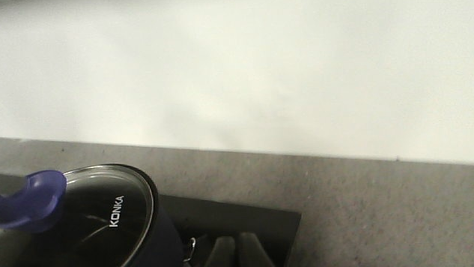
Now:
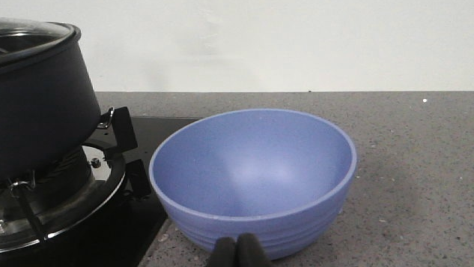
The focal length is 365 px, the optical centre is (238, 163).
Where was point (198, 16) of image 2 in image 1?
[268, 87]
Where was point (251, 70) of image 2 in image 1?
[328, 132]
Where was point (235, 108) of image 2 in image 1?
[313, 187]
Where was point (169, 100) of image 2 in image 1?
[243, 168]
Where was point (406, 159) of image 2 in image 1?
out of view
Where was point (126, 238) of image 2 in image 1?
out of view
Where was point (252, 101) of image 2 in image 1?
[331, 175]
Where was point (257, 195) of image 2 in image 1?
out of view
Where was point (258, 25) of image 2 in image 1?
[336, 94]
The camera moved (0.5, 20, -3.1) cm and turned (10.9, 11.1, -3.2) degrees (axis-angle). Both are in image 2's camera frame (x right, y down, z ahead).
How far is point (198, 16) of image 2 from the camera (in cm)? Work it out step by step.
In image 1: (268, 87)
Lens distortion: small
With the camera's turn undone = (268, 87) rotated by (-10.9, -11.1, 3.2) degrees = (199, 157)
Parallax in y = 157 − 16 = 141 px
Pixels from centre = 157 − 163 = -6 px
Depth = (focal length × move down − pixels from centre × move ahead) / parallax = (365 × 20 − (-6) × (-3.1)) / 141 = (7300 − 18.6) / 141 = 7281.4 / 141 = 51.6 cm
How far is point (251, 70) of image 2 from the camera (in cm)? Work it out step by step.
In image 1: (328, 132)
Lens distortion: small
With the camera's turn undone = (328, 132) rotated by (-10.9, -11.1, 3.2) degrees = (255, 205)
Parallax in y = 205 − 70 = 135 px
Pixels from centre = 205 − 163 = 42 px
Depth = (focal length × move down − pixels from centre × move ahead) / parallax = (365 × 20 − 42 × (-3.1)) / 135 = (7300 − (-130.2)) / 135 = 7430.2 / 135 = 55.0 cm
